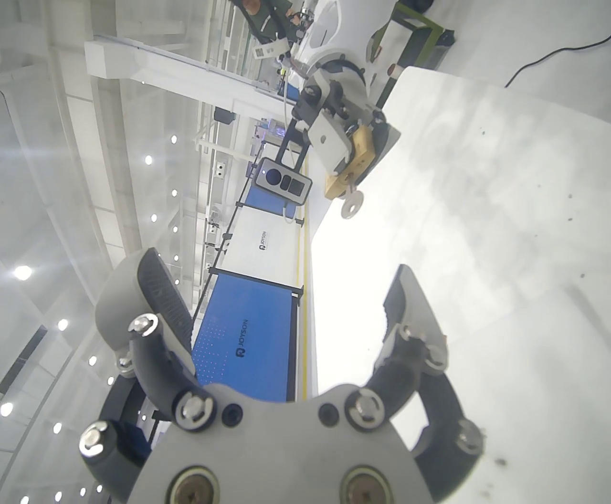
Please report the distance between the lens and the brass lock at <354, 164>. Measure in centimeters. 14 centimeters
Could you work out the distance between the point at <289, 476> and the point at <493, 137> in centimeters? 38 centimeters
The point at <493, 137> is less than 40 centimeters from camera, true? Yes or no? yes
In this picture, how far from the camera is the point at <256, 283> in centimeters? 269 centimeters
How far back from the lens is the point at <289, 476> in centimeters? 5 centimeters
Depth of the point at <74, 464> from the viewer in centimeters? 356 centimeters
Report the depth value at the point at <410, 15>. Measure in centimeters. 123 centimeters
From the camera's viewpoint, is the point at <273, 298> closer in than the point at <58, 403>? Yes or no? yes
